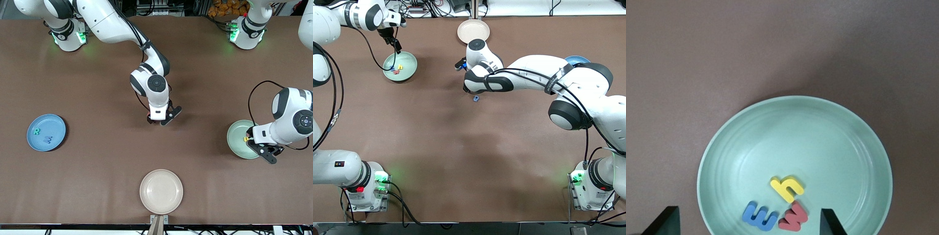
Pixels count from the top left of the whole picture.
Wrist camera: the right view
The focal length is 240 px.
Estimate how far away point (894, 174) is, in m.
0.27
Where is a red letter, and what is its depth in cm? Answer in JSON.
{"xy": [793, 217], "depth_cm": 26.8}
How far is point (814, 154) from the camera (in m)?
0.26
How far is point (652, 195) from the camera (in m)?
0.28
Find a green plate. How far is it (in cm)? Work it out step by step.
Pixel: (814, 133)
Edge pixels: (709, 230), (876, 135)
Apparent size = sqrt((876 - 709)^2 + (230 - 135)^2) = 192 px
Physical size: about 19.7 cm
Depth = focal length * physical size / apparent size = 240 * 19.7 / 192 = 24.6 cm
